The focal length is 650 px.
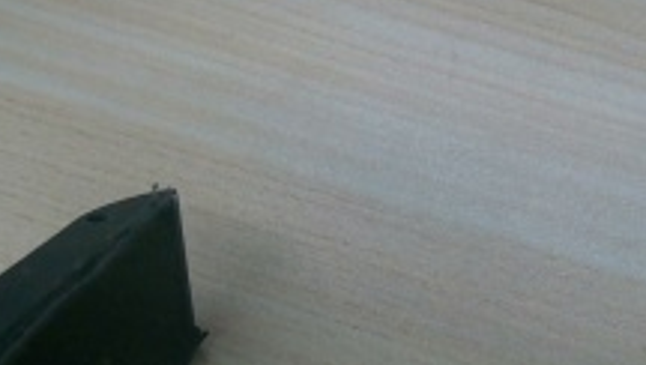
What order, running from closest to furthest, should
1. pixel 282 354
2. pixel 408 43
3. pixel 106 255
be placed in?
pixel 106 255 < pixel 282 354 < pixel 408 43

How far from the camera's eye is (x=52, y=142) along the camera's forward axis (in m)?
0.123

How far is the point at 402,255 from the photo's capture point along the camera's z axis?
102mm

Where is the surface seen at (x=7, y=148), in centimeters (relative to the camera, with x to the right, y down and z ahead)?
(-5.4, -0.6, 12.4)

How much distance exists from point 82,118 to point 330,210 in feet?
0.161

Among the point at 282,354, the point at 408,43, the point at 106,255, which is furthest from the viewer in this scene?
the point at 408,43

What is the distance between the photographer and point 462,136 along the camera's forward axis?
109 millimetres

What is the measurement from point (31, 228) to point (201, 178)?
28 mm

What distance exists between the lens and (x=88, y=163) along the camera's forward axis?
0.119 m

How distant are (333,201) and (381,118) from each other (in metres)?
0.018

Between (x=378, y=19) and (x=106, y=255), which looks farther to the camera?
(x=378, y=19)

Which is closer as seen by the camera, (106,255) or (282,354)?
(106,255)

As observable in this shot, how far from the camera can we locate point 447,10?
12.2 cm

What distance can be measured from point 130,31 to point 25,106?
23 millimetres

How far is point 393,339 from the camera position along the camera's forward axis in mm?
96

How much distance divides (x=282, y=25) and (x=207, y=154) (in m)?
0.029

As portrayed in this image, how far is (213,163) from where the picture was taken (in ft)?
0.378

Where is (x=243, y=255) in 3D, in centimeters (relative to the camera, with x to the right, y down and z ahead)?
(-1.2, 1.2, 10.7)

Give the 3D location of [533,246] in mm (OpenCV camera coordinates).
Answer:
(33, 10, 99)

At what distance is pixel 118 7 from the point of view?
13.5 centimetres

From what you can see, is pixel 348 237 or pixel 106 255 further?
pixel 348 237

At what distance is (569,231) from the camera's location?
98 millimetres
